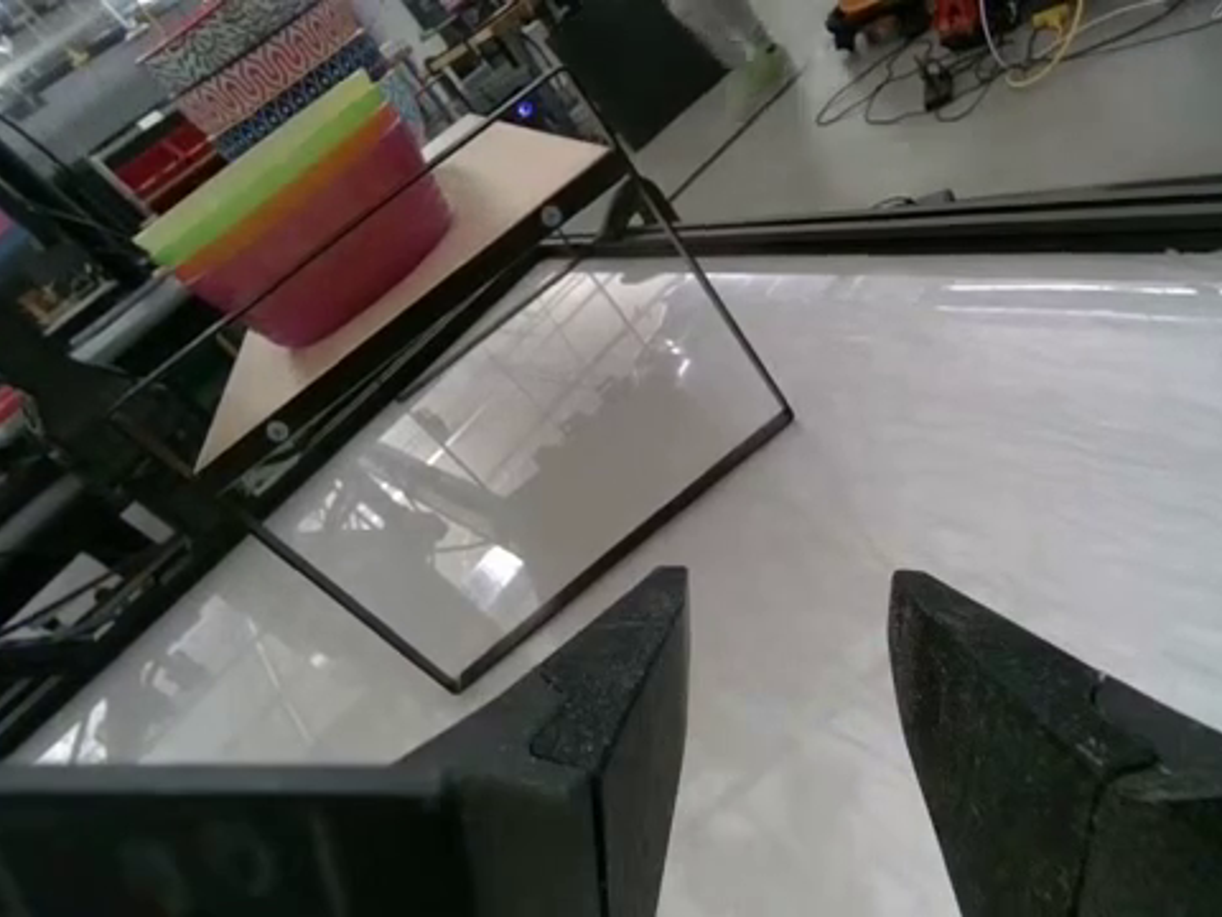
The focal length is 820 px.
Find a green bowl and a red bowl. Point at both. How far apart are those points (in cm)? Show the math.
Green bowl: pixel (324, 126), depth ≈ 34.5 cm
Red bowl: pixel (375, 255), depth ≈ 36.3 cm
Gap across the image ≈ 5.3 cm
Depth gap = 36.3 − 34.5 = 1.8 cm
Straight-line distance = √(gap across the image² + depth gap²) = √(5.3² + 1.8²) = 5.6 cm
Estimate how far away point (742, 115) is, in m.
3.479
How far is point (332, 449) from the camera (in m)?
0.784
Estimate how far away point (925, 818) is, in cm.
25.1
